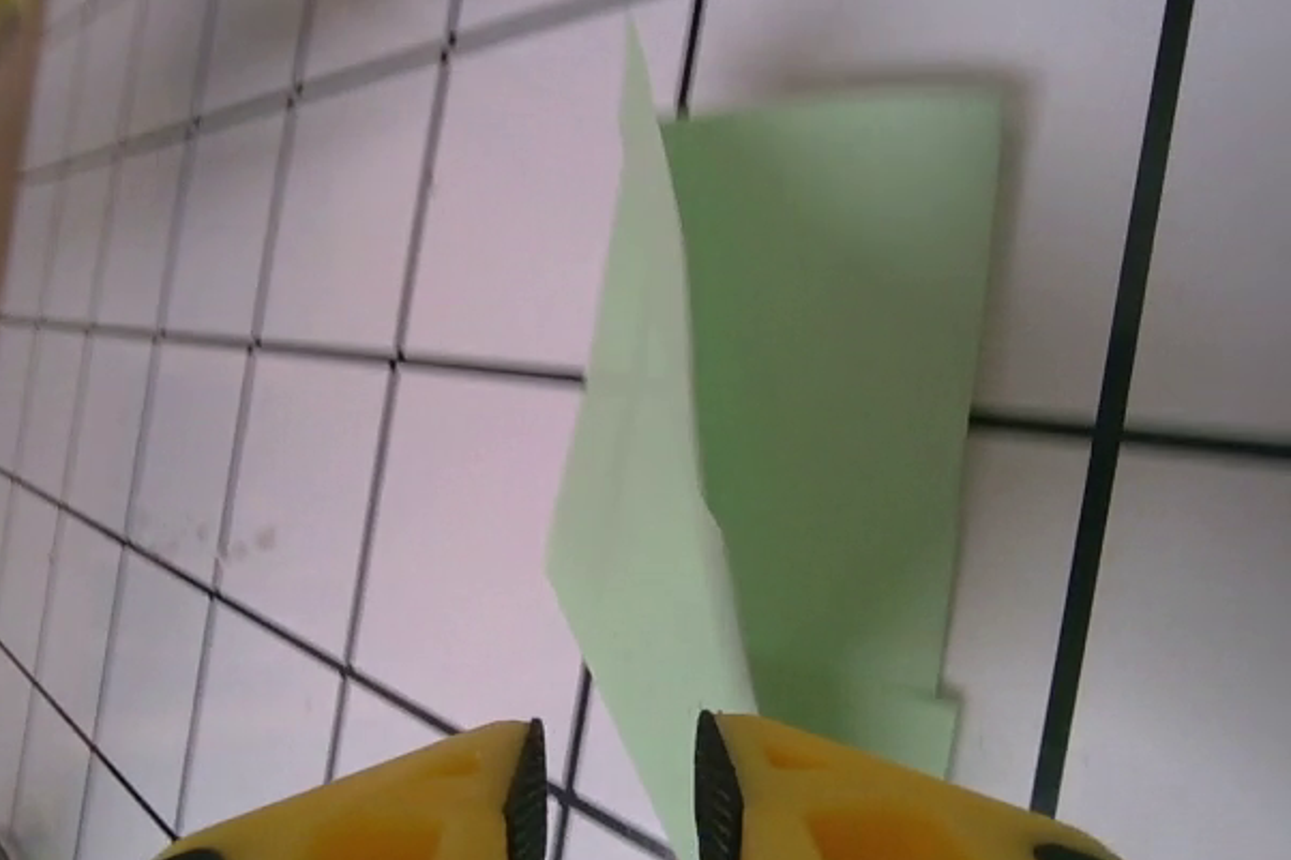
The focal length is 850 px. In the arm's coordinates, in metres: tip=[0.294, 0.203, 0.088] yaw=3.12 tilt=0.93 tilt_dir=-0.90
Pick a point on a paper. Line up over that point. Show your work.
Paper: at (783, 357)
Spot straight below the gripper: (911, 704)
Error right in the picture ≈ -0.019 m
Error up in the picture ≈ 0.069 m
Picture right, in the arm's axes = (cos(yaw), sin(yaw)) = (cos(3.12), sin(3.12)) = (-1.000, 0.022)
Picture up, in the arm's axes = (-sin(yaw), cos(yaw)) = (-0.022, -1.000)
Move = error right × picture right + error up × picture up = -0.019 × (-1.000, 0.022) + 0.069 × (-0.022, -1.000) = (0.017, -0.069) m
New position = tip + move = (0.294, 0.203) + (0.017, -0.069) = (0.311, 0.134) m
Length of the move = √(0.017² + (-0.069)²) = 0.071 m
Lined up already (within 0.02 m)? 0.071 ≥ 0.02, so no
